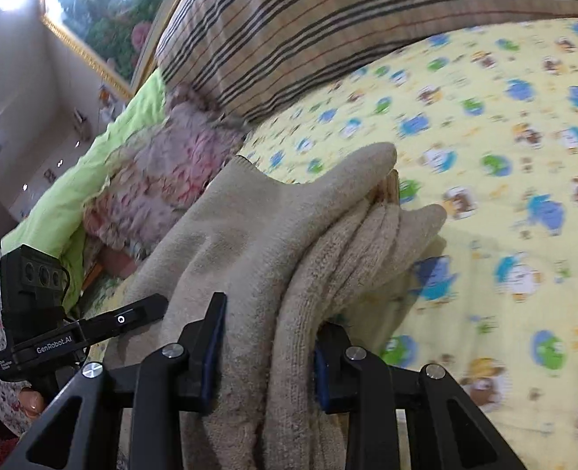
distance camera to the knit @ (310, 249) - 105mm
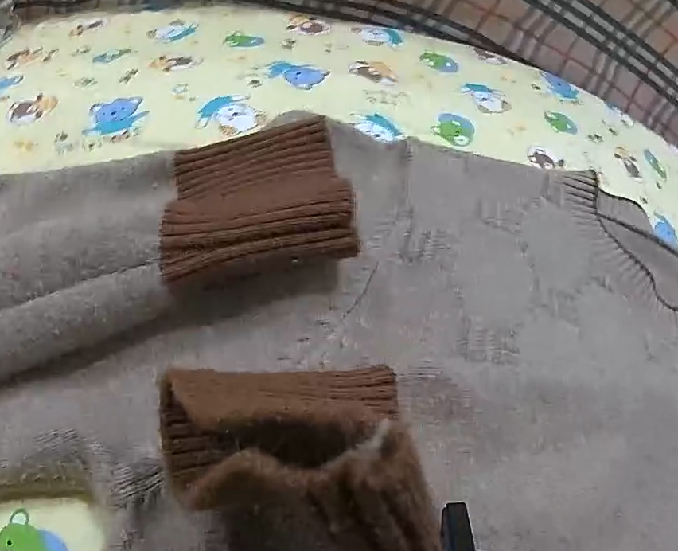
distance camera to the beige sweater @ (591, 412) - 180mm
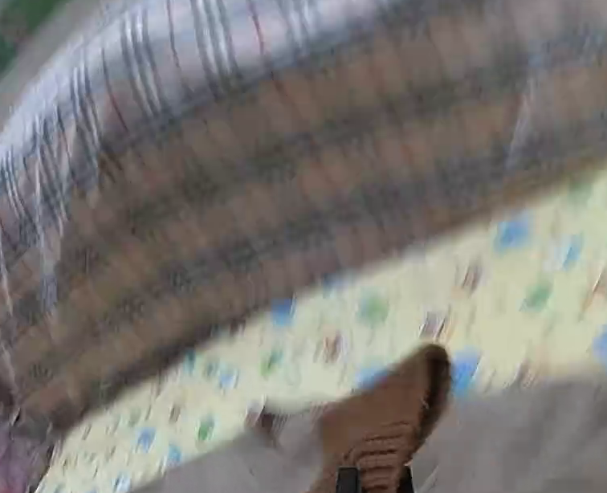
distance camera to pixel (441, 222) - 446mm
